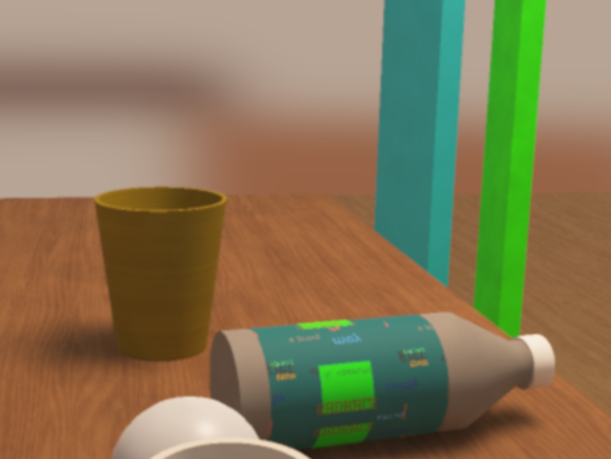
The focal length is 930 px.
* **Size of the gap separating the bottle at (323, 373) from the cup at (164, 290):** 10 cm
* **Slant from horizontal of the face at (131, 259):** 83 deg
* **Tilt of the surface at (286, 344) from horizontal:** 24 deg
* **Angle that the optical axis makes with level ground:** 13 deg
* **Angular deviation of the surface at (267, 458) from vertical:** 3 deg
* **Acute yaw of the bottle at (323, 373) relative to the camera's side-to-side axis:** 20 deg
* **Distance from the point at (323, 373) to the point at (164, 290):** 17 cm
